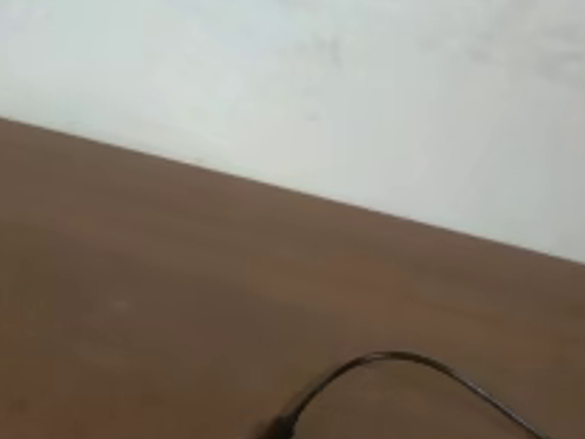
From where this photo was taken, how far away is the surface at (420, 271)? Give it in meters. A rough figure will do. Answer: That's 0.57 m.
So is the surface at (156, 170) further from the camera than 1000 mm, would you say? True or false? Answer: false
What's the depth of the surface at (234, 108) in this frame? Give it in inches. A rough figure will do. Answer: About 25 in from the camera.
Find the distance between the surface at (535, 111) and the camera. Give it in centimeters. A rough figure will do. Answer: It's roughly 60 cm from the lens.
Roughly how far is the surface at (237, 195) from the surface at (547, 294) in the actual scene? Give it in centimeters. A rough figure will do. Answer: It's about 20 cm.
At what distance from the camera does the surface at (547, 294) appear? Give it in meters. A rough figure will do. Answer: Maybe 0.58 m.
